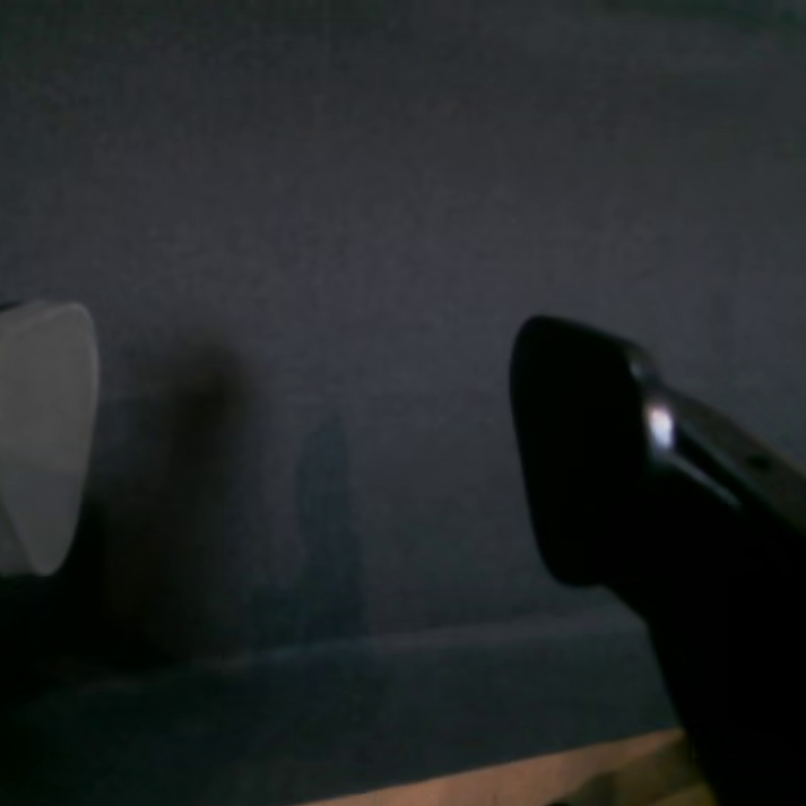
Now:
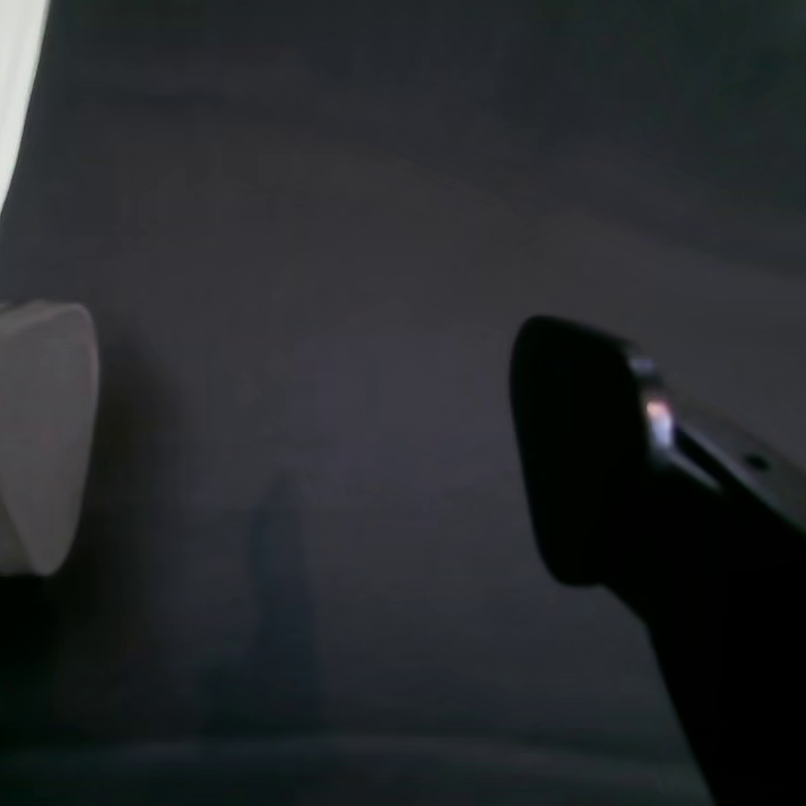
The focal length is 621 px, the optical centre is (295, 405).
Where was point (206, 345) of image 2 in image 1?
out of view
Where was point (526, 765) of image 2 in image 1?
[428, 655]
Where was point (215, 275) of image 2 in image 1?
out of view
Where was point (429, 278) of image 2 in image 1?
[226, 81]
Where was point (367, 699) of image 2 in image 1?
[228, 624]
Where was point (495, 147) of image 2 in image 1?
out of view
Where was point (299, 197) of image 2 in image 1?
out of view
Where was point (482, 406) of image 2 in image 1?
[325, 249]
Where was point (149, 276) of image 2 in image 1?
out of view
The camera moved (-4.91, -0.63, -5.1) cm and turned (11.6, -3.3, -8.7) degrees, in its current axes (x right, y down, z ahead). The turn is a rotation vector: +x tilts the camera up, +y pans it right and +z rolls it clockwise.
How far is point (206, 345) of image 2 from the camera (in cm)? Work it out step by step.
Match in image 1: out of view, so can't triangulate
Estimated depth ≈ 21.4 cm
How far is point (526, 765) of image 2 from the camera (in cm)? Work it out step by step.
Match in image 1: (428, 655)
Lens distortion: small
With the camera's turn undone = (428, 655) rotated by (-11.6, 3.3, 8.7) degrees = (429, 844)
Parallax in x = 429 − 526 = -97 px
Pixels from centre = 429 − 295 = 134 px
Depth = (focal length × move right − pixels from centre × move ahead) ÷ parallax = (621 × (-4.91) − 134 × (-5.1)) ÷ (-97) = (-3049.11 − (-683.4)) ÷ (-97) = -2365.71 ÷ (-97) = 24.4 cm
